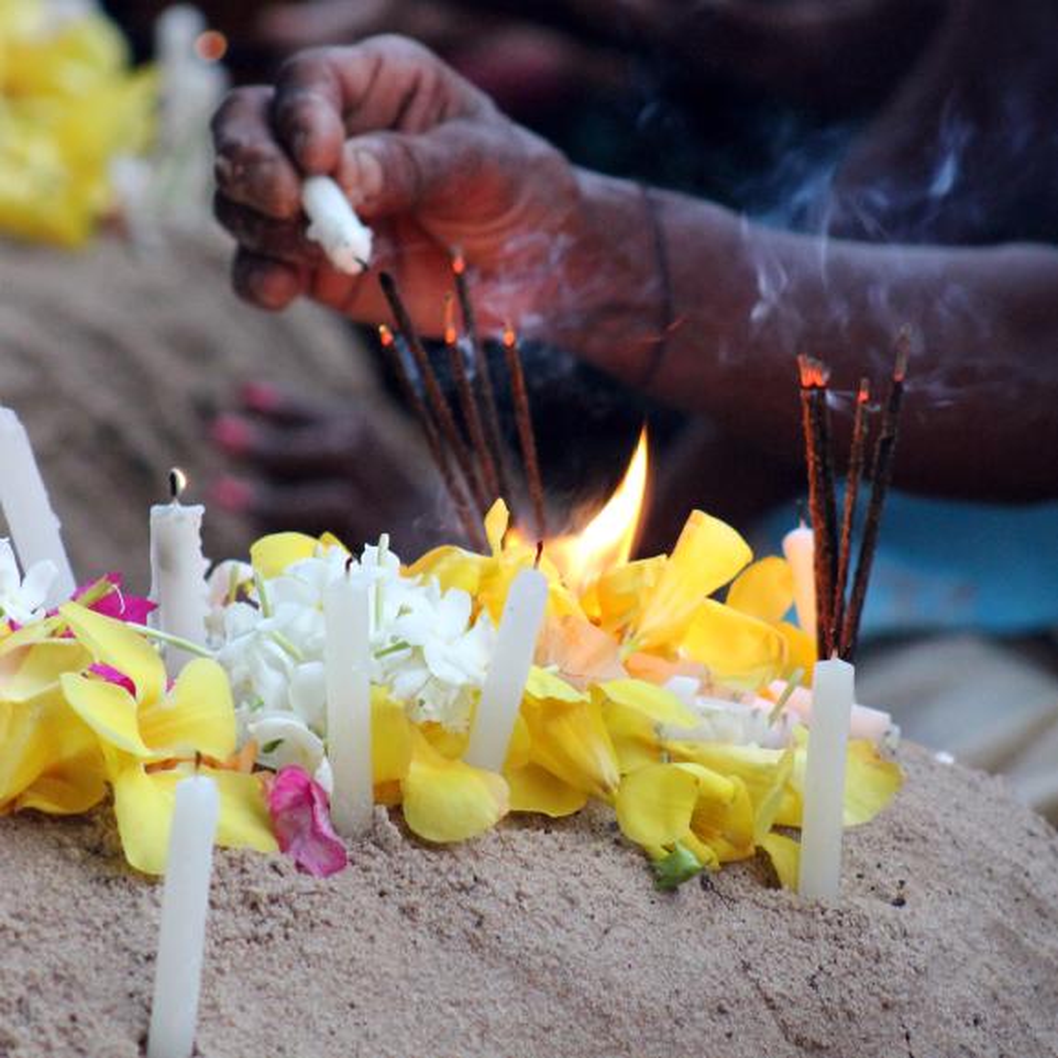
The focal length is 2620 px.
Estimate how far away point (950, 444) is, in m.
1.269
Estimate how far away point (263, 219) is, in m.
1.128
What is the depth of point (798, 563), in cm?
92.7
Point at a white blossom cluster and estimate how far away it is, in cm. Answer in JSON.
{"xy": [296, 648], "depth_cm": 82.9}
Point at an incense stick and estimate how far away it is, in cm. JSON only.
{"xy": [877, 501], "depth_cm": 86.6}
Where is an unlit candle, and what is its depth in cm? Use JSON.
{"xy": [826, 782], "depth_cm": 81.1}
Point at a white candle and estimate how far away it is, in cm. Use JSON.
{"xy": [349, 705], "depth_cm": 78.7}
